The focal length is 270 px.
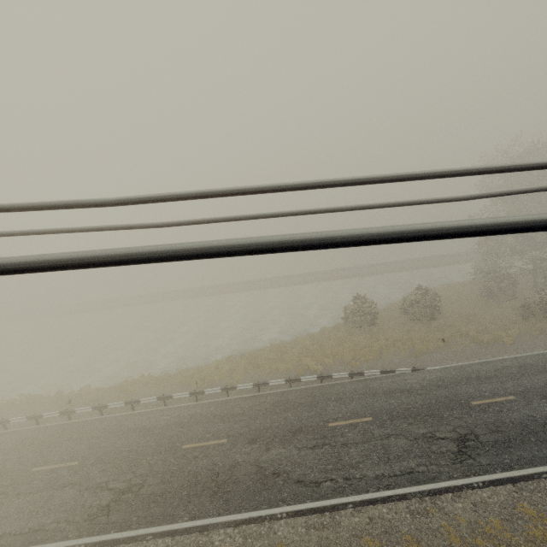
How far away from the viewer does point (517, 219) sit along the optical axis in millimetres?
1148

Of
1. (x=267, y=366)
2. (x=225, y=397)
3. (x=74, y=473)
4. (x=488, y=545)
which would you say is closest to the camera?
(x=488, y=545)

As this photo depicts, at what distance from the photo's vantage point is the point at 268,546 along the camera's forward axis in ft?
30.3

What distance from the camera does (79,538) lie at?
10172 millimetres

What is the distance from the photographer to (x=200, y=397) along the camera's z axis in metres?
18.0

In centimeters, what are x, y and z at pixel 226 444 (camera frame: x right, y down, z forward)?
(-233, 841, 1343)

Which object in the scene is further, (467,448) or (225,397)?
(225,397)

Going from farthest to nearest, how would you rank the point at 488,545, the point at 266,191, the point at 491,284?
the point at 491,284
the point at 488,545
the point at 266,191

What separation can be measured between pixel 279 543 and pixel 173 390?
1233 cm

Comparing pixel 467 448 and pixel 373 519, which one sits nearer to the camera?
pixel 373 519

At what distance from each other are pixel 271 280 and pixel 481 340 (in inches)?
1253

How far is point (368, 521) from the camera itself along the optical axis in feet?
31.4

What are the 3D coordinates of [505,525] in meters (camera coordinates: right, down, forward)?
(7.60, 8.25, 8.96)

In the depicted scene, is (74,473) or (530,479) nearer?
(530,479)

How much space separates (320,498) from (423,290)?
780 inches

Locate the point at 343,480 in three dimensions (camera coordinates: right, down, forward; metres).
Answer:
(2.79, 8.29, 10.95)

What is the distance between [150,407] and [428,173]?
66.4 ft

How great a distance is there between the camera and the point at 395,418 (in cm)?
1366

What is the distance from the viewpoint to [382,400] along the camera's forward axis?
15062 millimetres

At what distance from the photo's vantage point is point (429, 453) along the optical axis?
11594mm

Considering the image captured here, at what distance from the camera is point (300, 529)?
9.62 m
